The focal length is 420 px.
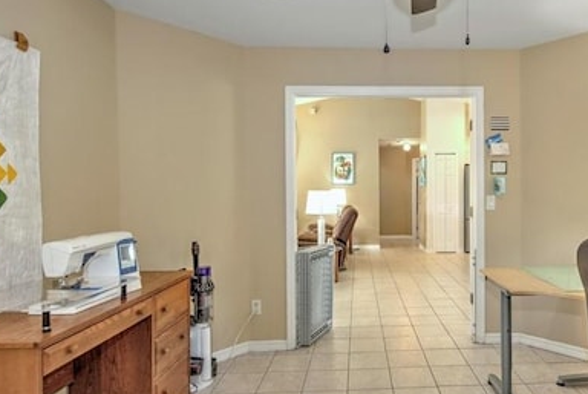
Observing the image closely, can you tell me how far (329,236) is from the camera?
721 cm

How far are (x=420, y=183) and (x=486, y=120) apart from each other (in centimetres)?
610

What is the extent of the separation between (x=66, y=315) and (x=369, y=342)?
2.38 metres

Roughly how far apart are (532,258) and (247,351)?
2.45 m

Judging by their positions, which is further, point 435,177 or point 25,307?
point 435,177

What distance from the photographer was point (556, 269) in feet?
8.35

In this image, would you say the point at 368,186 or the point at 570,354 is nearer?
the point at 570,354

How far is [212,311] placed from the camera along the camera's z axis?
324 cm

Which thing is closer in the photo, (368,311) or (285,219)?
(285,219)

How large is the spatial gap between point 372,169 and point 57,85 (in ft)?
24.5

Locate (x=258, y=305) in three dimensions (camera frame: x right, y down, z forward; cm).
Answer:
(-26, 90, 356)

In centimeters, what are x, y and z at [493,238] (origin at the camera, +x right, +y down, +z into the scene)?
(167, 35, 323)

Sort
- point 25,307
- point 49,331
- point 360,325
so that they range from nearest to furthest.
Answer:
point 49,331, point 25,307, point 360,325

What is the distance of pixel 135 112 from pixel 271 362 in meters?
2.05

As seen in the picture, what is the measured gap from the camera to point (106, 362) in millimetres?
2434

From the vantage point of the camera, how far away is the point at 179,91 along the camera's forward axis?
10.6ft

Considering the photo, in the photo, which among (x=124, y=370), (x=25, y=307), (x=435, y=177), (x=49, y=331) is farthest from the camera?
(x=435, y=177)

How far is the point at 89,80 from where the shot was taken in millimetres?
2757

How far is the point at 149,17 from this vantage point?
310 cm

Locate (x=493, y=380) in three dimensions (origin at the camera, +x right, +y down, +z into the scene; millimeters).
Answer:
(1311, 1207, 2524)

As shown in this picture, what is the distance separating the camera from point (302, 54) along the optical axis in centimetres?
348

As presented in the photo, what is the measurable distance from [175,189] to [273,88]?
1.12 m

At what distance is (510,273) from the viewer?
2.47 meters
